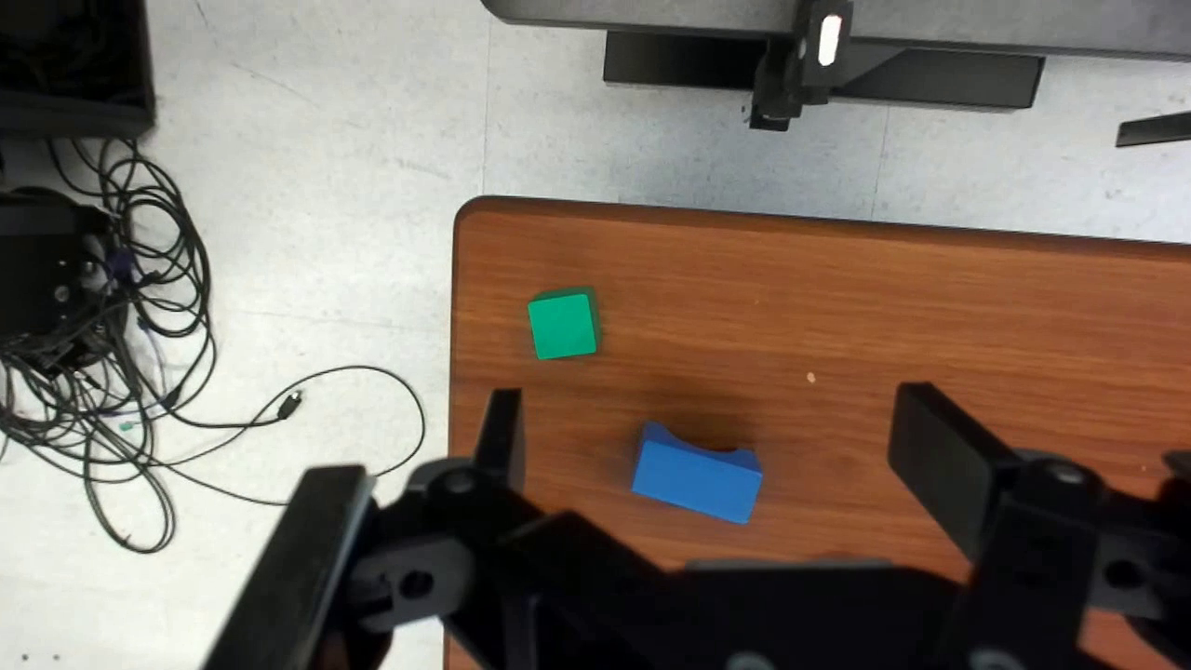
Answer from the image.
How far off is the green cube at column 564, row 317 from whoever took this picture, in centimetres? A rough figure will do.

31 centimetres

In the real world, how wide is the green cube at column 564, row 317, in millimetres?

31 millimetres

